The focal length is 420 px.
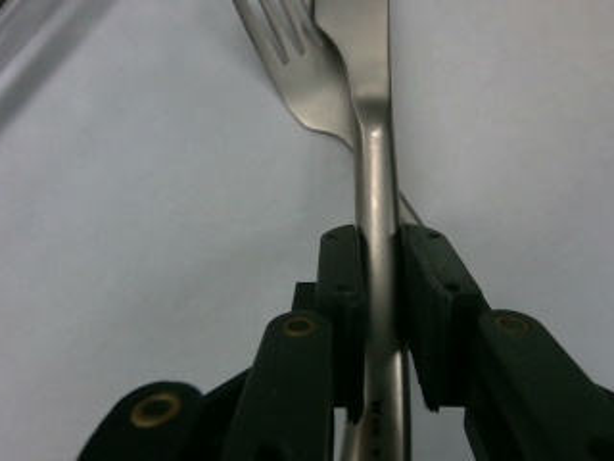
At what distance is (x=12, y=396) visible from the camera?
13.1 cm

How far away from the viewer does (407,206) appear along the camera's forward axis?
0.125 meters

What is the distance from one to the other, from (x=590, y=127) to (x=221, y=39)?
11.8 cm

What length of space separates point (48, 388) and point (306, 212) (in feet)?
0.304

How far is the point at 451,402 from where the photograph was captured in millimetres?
71

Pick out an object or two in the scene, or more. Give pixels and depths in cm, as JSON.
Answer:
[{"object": "tines", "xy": [275, 29], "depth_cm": 12.2}, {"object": "knife", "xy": [373, 145], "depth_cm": 9.5}]

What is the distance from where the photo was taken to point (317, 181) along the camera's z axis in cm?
12.8

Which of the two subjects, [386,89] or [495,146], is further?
[495,146]

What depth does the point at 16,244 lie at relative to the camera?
133 mm

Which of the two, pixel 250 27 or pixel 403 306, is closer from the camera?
pixel 403 306

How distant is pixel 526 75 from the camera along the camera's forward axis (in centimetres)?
12.4

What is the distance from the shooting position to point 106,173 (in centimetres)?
13.2

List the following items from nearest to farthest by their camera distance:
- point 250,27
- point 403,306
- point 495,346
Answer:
point 495,346 < point 403,306 < point 250,27

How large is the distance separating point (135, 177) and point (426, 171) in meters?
0.089

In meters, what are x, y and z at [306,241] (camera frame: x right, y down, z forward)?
(0.000, 0.003, 0.127)

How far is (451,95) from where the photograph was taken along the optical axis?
0.412ft

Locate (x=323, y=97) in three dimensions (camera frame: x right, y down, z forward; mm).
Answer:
(5, -41, 127)

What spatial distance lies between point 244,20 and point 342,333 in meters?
0.099
